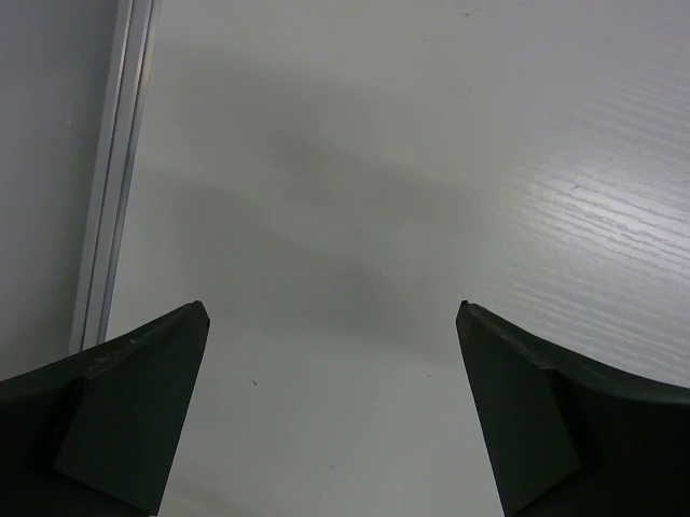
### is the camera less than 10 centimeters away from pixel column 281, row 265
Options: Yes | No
No

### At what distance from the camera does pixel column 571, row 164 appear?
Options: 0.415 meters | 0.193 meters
0.193 meters

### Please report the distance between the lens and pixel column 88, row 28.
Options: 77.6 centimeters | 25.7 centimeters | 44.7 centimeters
25.7 centimeters

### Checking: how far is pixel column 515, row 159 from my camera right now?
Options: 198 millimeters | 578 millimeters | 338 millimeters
198 millimeters

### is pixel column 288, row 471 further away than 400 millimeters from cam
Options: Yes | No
No

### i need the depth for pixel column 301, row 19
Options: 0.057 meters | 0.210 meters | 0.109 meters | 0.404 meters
0.210 meters

